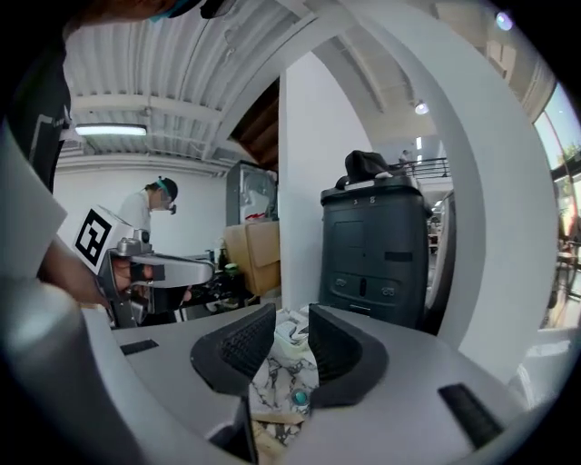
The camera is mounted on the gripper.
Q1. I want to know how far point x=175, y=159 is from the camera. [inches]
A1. 80.4 inches

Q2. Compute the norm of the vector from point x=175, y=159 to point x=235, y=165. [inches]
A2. 71.3 inches

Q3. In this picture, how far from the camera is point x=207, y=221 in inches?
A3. 110.8 inches

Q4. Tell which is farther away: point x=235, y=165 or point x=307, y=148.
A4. point x=235, y=165

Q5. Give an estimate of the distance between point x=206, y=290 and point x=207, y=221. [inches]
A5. 104.4 inches

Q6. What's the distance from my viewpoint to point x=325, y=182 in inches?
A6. 42.1 inches

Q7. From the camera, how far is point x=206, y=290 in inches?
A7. 26.6 inches

